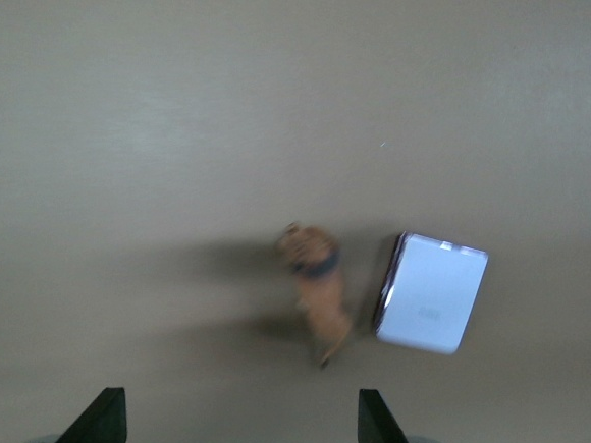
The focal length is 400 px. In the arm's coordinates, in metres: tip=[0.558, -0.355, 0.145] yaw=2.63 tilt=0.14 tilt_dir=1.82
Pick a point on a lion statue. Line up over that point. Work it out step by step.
Lion statue: at (316, 290)
Spot straight below the gripper: (236, 291)
Gap right in the picture ≈ 0.056 m
Gap up in the picture ≈ 0.010 m
Picture right, in the arm's axes = (cos(yaw), sin(yaw)) = (cos(2.63), sin(2.63)) = (-0.872, 0.490)
Picture up, in the arm's axes = (-sin(yaw), cos(yaw)) = (-0.490, -0.872)
Move = gap right × picture right + gap up × picture up = 0.056 × (-0.872, 0.490) + 0.010 × (-0.490, -0.872) = (-0.054, 0.019) m
Goal = tip + move = (0.558, -0.355) + (-0.054, 0.019) = (0.504, -0.336) m
Length of the move = √((-0.054)² + 0.019²) = 0.057 m
Lined up before moving (within 0.02 m)? 0.057 ≥ 0.02, so no
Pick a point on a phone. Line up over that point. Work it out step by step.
Phone: at (432, 293)
Spot straight below the gripper: (236, 291)
Gap right in the picture ≈ 0.156 m
Gap up in the picture ≈ -0.004 m
Picture right, in the arm's axes = (cos(yaw), sin(yaw)) = (cos(2.63), sin(2.63)) = (-0.872, 0.490)
Picture up, in the arm's axes = (-sin(yaw), cos(yaw)) = (-0.490, -0.872)
Move = gap right × picture right + gap up × picture up = 0.156 × (-0.872, 0.490) + (-0.004) × (-0.490, -0.872) = (-0.134, 0.080) m
Goal = tip + move = (0.558, -0.355) + (-0.134, 0.080) = (0.424, -0.275) m
Length of the move = √((-0.134)² + 0.080²) = 0.156 m
Lined up before moving (within 0.02 m)? 0.156 ≥ 0.02, so no
